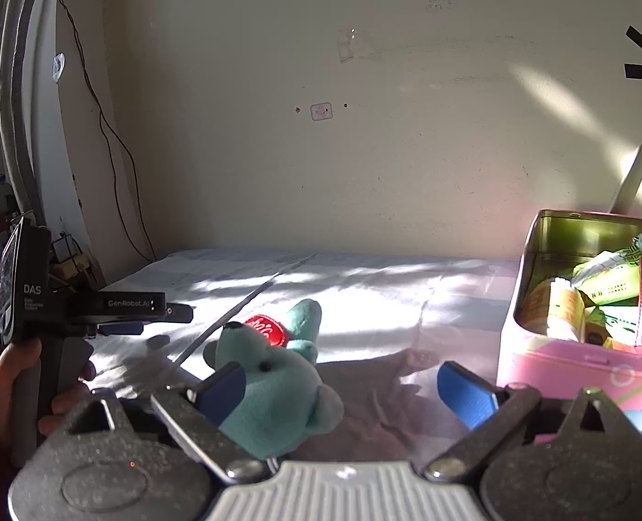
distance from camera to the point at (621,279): 7.5 inches
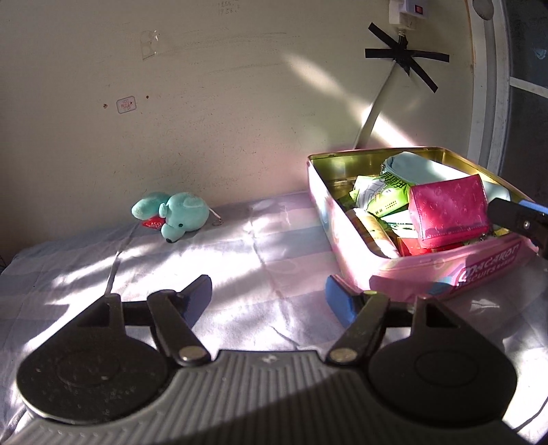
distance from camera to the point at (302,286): 10.4 inches
